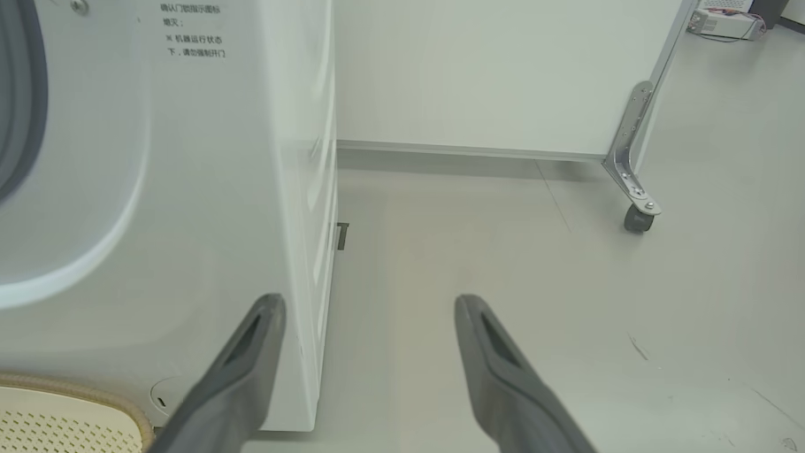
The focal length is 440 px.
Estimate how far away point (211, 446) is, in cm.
6.3
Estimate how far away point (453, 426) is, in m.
0.504
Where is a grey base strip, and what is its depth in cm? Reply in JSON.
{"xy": [795, 26], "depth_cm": 210.8}
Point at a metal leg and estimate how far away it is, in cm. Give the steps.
Position in the image: (618, 163)
Edge pixels: (627, 103), (634, 231)
Apparent size = sqrt((634 - 627)**2 + (231 - 103)**2) = 128 px
True size ~ 24.1 cm
Distance = focal length * true size / apparent size = 440 * 24.1 / 128 = 82.8 cm
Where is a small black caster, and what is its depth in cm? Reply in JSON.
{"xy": [638, 220], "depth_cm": 78.1}
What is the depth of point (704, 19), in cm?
195.5
